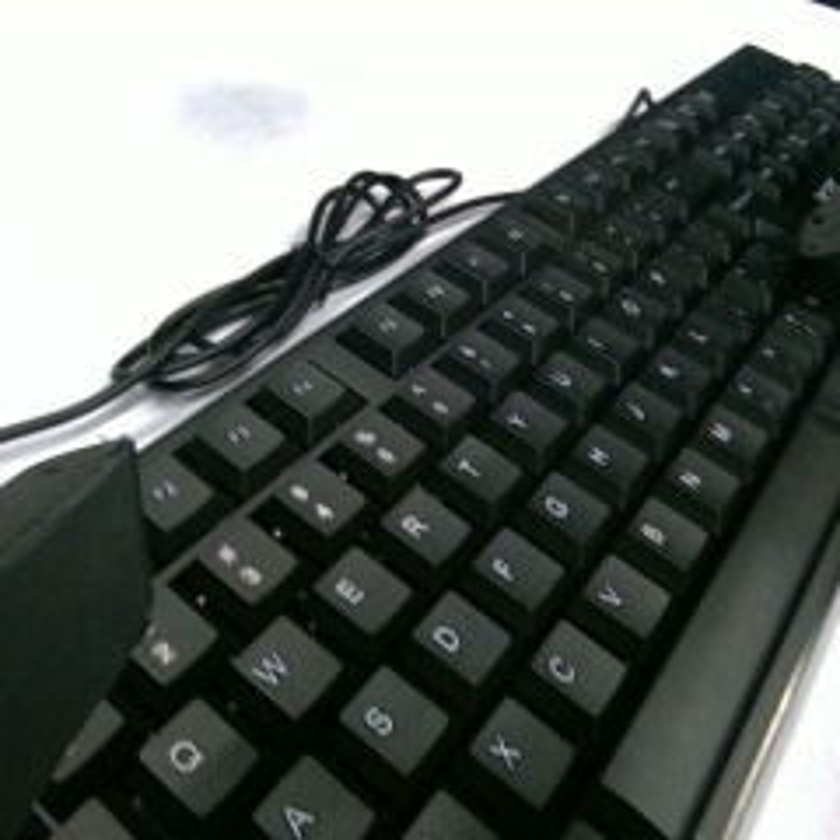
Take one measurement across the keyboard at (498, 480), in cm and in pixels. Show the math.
Real size ≈ 13.2 cm
Endpoints: (247, 379), (821, 612)
Size in the image = √((821 - 247)² + (612 - 379)²) = 619 px
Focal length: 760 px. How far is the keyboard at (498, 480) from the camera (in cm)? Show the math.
Distance from the camera = focal length · real size / size in the image = 760 · 13.2 / 619 = 16.2 cm
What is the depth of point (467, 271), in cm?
20.3
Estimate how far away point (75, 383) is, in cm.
18.8
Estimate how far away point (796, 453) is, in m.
0.180
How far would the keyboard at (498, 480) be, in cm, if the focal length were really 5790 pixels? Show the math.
Distance from the camera = focal length · real size / size in the image = 5790 · 13.2 / 619 = 123.5 cm
